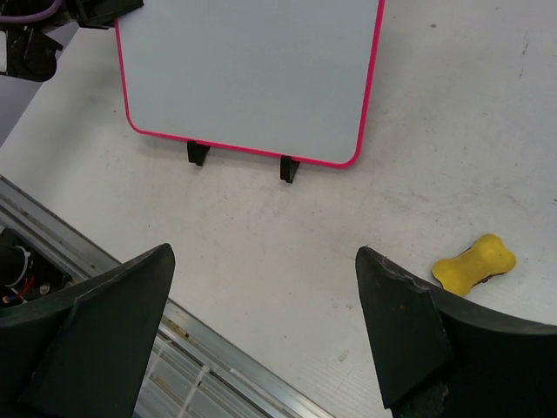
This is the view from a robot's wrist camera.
The left-right offset of the small yellow eraser with respect to the end effector is 199 mm right.
